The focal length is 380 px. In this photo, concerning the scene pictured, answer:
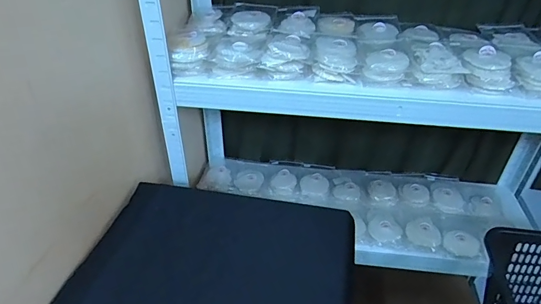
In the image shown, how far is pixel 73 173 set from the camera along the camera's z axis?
0.562m

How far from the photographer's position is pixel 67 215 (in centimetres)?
55.0

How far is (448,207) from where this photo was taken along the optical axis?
98.9cm

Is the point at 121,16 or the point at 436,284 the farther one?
the point at 436,284

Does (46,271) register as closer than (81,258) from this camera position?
Yes

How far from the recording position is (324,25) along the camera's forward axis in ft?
2.623

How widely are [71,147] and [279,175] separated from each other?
0.613 m

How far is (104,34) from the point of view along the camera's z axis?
612 mm

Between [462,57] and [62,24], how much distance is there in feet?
2.129

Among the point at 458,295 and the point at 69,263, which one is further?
the point at 458,295

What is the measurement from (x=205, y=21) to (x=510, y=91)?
2.008ft

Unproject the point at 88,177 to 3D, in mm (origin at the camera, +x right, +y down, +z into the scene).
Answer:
(-283, 39, 598)

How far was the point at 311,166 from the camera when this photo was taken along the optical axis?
1119 mm

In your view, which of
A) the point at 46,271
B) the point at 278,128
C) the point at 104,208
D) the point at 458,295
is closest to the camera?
the point at 46,271

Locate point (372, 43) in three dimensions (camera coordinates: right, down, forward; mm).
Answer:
(204, -217, 741)

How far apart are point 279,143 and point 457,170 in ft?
1.758

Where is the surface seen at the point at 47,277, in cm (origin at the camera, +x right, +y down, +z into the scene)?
(-29.5, 16.6, 51.0)

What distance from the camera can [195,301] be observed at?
1.667ft

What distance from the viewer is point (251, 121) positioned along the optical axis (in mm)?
1093

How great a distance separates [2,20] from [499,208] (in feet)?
3.705

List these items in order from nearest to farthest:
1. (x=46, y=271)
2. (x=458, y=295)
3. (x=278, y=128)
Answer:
1. (x=46, y=271)
2. (x=278, y=128)
3. (x=458, y=295)

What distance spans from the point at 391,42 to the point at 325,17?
0.585ft

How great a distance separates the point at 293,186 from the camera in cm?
104.3
